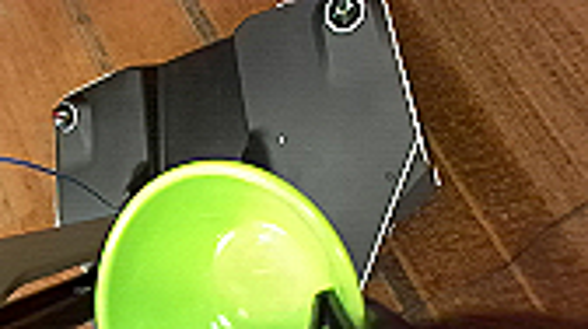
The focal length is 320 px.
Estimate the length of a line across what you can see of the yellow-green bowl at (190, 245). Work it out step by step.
True span ≈ 10.5 cm
Endpoints: (106, 245), (341, 245)
Span in pixels = 341 − 106 = 235 px
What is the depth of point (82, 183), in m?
0.559
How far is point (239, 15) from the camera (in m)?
0.789
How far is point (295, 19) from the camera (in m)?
0.461
